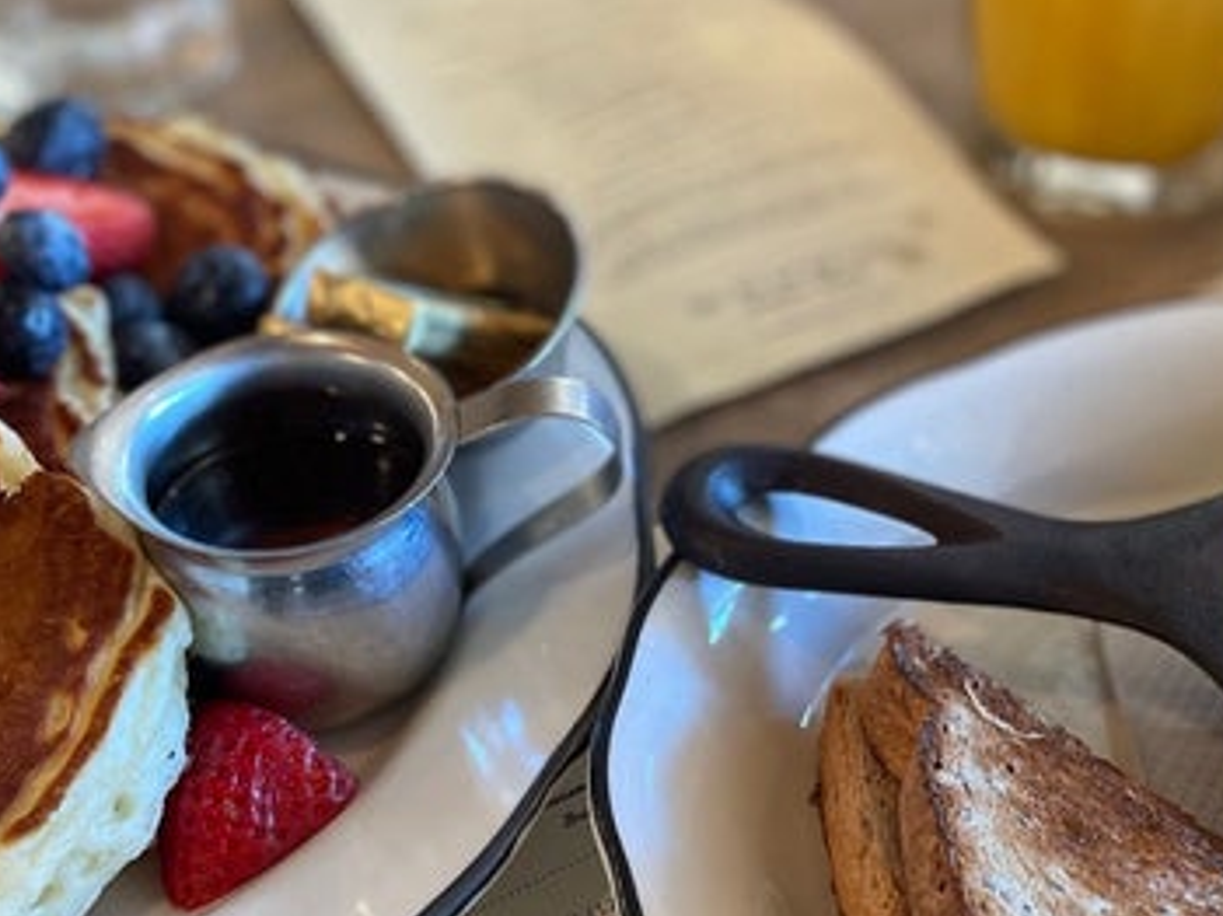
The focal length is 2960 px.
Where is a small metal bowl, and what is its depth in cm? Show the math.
Position in the image: (449, 281)
Endpoints: (284, 281), (581, 284)
Size in the image = √((581 − 284)² + (284 − 281)²) = 297 px
Real size ≈ 5.1 cm
Distance = focal length × real size / size in the image = 2960 × 5.1 / 297 = 50.8 cm
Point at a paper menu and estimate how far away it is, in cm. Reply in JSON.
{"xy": [609, 68], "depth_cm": 63.2}
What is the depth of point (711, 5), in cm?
65.2
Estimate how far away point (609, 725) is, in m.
0.448
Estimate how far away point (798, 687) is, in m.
0.472
